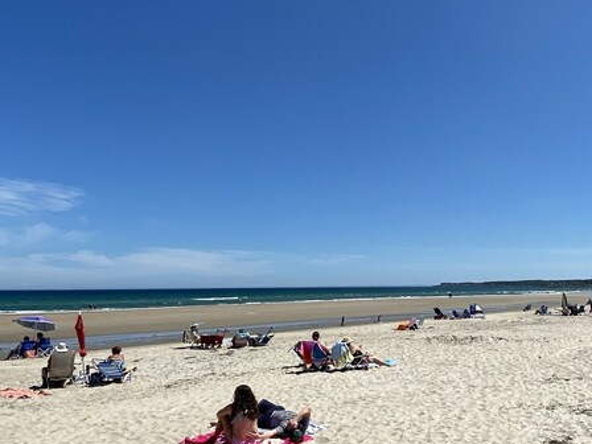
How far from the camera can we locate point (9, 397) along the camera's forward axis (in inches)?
603

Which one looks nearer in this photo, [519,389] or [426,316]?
[519,389]

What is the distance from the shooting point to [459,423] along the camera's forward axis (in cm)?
952

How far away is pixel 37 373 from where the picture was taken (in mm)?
19931

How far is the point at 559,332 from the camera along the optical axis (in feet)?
82.7

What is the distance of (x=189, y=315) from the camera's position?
5207cm

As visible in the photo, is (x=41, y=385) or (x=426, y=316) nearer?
(x=41, y=385)

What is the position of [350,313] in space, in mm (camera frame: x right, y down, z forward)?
(5484, 8729, 51866)

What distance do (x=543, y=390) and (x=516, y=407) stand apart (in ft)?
6.09

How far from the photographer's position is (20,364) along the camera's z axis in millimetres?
22465

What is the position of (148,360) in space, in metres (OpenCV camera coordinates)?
(-5.19, 5.21, 21.97)

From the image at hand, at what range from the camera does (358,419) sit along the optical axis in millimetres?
10232

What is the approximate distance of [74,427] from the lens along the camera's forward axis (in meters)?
10.7

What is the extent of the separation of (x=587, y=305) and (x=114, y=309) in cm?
4672

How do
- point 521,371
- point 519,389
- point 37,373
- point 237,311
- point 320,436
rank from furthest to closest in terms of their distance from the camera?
point 237,311 > point 37,373 > point 521,371 > point 519,389 > point 320,436

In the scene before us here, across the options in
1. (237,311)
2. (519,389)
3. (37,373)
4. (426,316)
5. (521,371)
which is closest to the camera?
(519,389)

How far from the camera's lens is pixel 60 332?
38.6 m

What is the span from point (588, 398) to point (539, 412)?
1.63m

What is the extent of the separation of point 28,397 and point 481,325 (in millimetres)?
23922

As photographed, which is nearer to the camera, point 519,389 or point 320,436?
point 320,436

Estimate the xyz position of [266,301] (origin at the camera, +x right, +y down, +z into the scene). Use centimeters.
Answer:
(-342, 1168, 8134)

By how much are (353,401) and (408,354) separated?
8.52 m

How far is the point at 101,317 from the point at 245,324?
47.6ft
